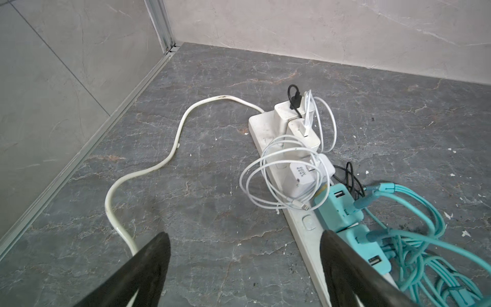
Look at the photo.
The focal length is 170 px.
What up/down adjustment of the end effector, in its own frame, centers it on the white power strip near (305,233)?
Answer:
3.9 inches down
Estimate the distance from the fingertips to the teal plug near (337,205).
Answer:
5.3 inches
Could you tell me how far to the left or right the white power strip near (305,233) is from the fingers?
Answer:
3.0 inches to the right
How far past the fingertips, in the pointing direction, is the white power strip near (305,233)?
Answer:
3.2 inches
